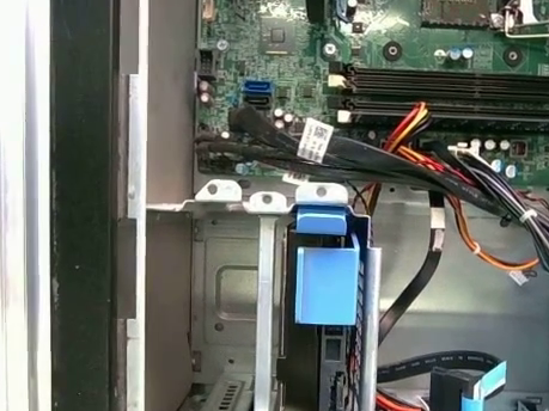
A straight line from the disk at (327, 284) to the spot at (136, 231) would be 0.064 m long.
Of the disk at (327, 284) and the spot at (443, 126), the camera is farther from the spot at (443, 126).
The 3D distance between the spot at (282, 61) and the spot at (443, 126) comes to 0.106 m.
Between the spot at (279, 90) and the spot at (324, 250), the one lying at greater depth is the spot at (279, 90).
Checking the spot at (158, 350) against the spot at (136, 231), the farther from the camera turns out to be the spot at (158, 350).
